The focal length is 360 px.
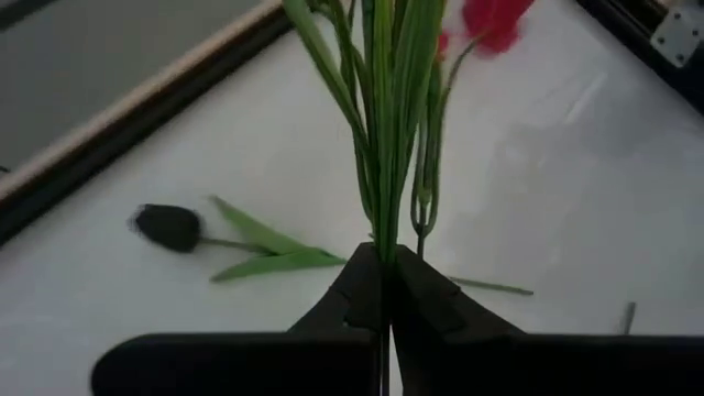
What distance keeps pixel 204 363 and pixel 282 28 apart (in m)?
0.350

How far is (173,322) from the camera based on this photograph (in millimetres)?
258

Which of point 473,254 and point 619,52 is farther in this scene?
point 619,52

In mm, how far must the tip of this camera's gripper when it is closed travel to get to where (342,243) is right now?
189

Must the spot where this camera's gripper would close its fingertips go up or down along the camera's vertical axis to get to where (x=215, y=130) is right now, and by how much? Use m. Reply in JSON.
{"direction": "up", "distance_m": 0.079}

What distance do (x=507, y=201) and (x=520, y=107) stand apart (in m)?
0.108

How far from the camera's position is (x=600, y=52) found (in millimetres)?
416

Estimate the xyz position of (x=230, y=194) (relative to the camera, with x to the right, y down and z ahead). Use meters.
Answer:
(-0.101, -0.006, 0.290)

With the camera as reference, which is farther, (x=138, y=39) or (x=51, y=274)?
(x=138, y=39)

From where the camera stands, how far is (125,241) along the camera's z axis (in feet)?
0.871

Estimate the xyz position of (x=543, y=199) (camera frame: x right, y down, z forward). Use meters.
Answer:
(0.186, -0.002, 0.348)

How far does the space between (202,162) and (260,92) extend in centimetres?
8.0

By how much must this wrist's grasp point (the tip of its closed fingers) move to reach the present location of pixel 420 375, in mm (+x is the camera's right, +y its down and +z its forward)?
(3, 15, -40)

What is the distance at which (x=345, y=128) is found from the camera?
0.325 m

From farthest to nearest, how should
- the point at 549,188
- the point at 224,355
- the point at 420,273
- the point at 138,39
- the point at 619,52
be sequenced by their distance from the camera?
the point at 619,52 → the point at 549,188 → the point at 138,39 → the point at 420,273 → the point at 224,355

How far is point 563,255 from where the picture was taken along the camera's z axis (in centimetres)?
33.6

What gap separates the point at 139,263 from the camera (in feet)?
0.864

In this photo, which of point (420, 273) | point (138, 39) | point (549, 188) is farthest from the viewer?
point (549, 188)

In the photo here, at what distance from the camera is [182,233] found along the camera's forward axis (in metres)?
0.250

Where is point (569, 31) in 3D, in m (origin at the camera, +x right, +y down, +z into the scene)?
(0.253, -0.200, 0.415)

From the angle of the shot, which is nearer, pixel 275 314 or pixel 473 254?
pixel 275 314

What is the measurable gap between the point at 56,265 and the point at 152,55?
0.608ft

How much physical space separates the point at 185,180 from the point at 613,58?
1.595 ft

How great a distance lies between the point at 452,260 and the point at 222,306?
0.633 ft

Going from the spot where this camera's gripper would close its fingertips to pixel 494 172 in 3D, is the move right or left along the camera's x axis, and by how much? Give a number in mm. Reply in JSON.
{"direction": "right", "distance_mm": 126}

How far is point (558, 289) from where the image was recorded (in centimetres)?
32.6

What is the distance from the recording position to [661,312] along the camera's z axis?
1.118ft
